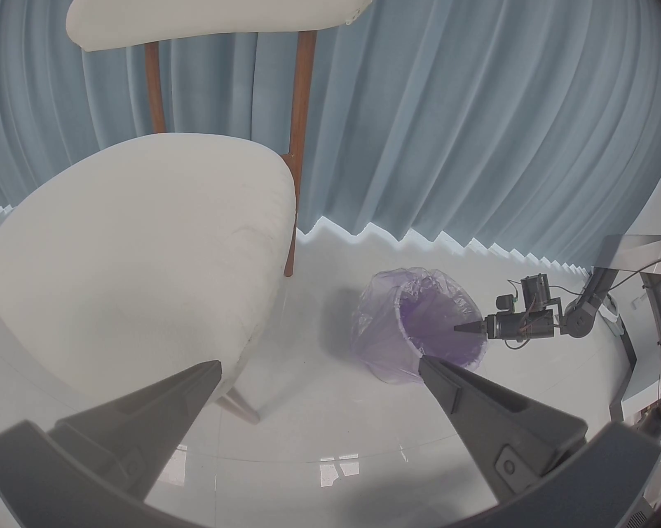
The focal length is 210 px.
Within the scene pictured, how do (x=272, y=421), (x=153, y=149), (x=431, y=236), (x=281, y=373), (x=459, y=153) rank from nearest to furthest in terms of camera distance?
(x=153, y=149), (x=272, y=421), (x=281, y=373), (x=459, y=153), (x=431, y=236)

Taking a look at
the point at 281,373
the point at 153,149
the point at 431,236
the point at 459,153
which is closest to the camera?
the point at 153,149

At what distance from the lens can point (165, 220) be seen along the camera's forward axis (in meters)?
0.17

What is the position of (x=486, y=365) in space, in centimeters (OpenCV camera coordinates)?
(53.1, 34.6, 59.6)

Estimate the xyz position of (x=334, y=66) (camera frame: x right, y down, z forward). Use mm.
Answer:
(18, -462, 384)

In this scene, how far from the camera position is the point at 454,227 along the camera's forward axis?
0.91m

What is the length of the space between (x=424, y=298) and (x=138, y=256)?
48.7cm

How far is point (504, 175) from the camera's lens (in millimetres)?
661

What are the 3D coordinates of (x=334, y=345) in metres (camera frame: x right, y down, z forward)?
(0.011, 0.222, 0.567)

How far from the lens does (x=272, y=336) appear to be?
54.3 cm

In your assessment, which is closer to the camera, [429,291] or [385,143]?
[429,291]

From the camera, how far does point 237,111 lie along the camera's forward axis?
1.496 ft

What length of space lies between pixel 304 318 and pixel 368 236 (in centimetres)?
46.0

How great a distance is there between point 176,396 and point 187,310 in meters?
0.09

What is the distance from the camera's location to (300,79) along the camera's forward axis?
10.44 inches

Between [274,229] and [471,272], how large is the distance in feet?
3.24

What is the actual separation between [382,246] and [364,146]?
404 millimetres

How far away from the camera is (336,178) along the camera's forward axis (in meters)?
0.73

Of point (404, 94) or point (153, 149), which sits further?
point (404, 94)

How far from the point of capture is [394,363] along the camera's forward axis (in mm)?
389

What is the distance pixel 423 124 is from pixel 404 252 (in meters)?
0.49

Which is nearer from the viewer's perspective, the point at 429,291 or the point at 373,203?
the point at 429,291

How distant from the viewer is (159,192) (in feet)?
0.61
